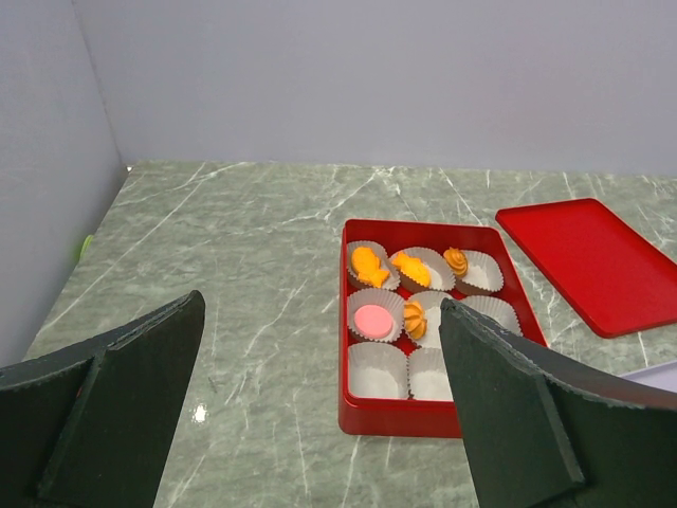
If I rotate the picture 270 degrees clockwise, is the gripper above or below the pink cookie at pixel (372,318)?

Below.

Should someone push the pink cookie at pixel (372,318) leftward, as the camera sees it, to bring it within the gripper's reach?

Yes.

